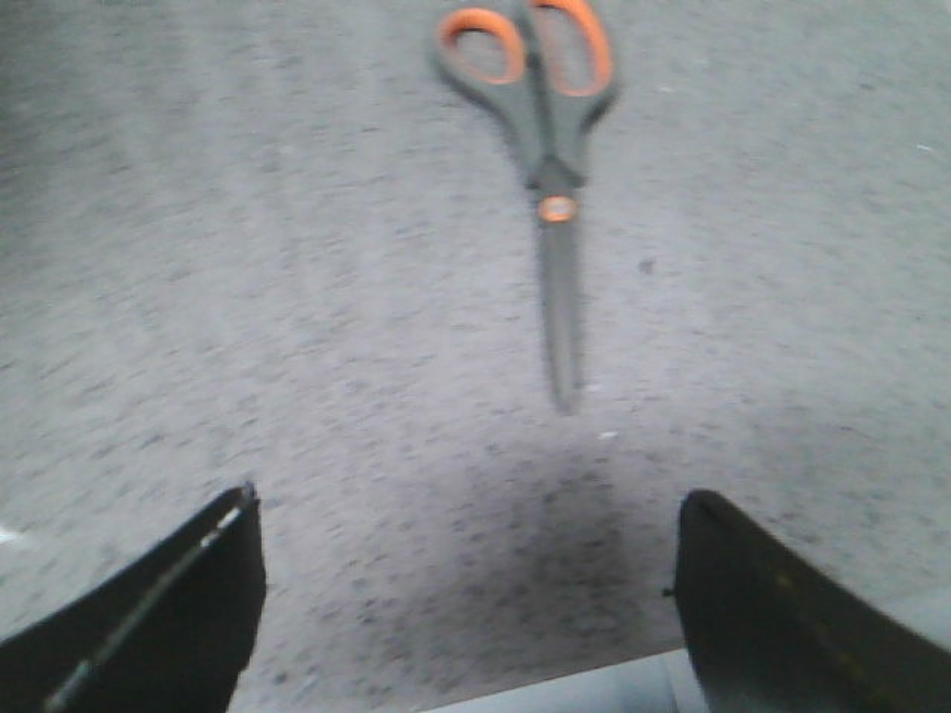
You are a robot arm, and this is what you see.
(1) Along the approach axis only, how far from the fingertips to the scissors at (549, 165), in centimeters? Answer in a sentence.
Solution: The along-axis distance from the fingertips to the scissors at (549, 165) works out to 20.0 cm.
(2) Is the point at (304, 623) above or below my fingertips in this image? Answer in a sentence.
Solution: In the image, the point at (304, 623) is below the fingertips.
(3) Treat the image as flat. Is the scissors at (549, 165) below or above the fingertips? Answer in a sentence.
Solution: In the image, the scissors at (549, 165) is above the fingertips.
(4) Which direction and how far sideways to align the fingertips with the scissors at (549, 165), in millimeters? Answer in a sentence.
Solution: The side offset from the fingertips to the scissors at (549, 165) works out to 30 mm to the right.
